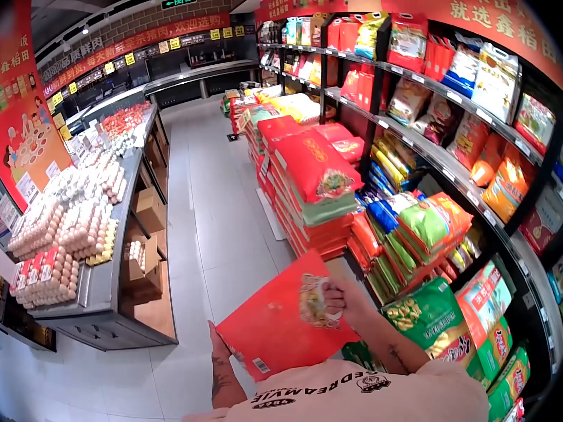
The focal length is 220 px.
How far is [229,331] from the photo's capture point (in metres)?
0.561

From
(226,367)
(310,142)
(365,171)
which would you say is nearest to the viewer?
(226,367)

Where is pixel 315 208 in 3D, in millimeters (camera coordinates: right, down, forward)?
(194, -15, 1224)

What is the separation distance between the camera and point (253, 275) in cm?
162.5

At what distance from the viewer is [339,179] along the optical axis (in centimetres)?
116.4

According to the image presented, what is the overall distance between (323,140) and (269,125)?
0.638 meters

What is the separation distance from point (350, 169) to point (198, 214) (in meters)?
1.519

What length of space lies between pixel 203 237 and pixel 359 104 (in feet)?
5.886

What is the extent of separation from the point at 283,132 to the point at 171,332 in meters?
1.740

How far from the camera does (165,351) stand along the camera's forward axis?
3.798ft

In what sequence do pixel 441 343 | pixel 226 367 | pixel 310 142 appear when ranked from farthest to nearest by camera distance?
pixel 310 142 > pixel 441 343 > pixel 226 367

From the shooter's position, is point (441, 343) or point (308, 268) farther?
point (441, 343)

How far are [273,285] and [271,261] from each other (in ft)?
3.982

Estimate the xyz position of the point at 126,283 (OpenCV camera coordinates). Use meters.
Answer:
(-1.030, 0.490, 1.116)

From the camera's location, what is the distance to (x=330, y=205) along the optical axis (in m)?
1.238

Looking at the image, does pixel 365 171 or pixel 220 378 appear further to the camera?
pixel 365 171

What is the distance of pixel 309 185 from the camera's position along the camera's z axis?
1.140 m

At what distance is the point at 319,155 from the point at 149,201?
5.002ft

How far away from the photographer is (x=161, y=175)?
8.003 ft

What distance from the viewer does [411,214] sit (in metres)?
0.978

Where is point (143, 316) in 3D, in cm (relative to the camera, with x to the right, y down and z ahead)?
(-98.5, 76.8, 119.2)

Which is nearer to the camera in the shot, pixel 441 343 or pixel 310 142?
pixel 441 343

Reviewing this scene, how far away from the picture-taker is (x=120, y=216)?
1.021m
